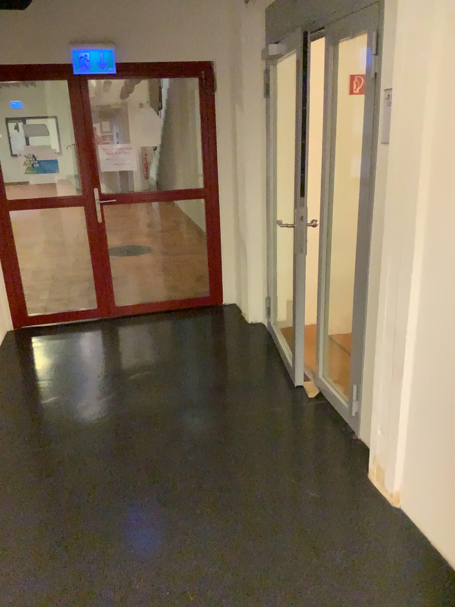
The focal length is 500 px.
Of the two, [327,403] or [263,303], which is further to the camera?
[263,303]

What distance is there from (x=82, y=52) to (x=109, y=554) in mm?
3419

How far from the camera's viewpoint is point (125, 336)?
414 cm

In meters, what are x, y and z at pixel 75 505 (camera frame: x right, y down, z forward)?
(-0.68, 0.94, 2.26)

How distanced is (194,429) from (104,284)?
2.05m

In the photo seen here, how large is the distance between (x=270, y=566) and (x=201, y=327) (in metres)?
2.52

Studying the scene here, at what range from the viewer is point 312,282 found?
9.92 ft

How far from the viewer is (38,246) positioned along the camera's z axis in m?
4.33

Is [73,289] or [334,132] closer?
[334,132]

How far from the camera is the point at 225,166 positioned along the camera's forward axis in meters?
4.34

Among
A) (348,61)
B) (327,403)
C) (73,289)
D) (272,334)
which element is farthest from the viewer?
(73,289)

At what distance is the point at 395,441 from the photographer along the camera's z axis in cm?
208

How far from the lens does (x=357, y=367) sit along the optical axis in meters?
2.67

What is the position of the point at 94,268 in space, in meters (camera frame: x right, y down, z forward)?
(-1.14, -0.25, 4.37)

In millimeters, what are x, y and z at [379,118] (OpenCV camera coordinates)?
(640, -747, 2109)

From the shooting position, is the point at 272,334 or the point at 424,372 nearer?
the point at 424,372

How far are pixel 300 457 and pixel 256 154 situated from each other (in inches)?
92.8

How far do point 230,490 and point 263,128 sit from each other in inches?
98.6

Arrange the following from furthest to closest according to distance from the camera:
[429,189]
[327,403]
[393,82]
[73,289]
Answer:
[73,289]
[327,403]
[393,82]
[429,189]

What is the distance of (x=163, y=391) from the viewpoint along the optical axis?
3.25 meters

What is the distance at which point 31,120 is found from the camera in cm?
395

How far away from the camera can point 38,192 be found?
4.09 metres

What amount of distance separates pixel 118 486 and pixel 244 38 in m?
3.26
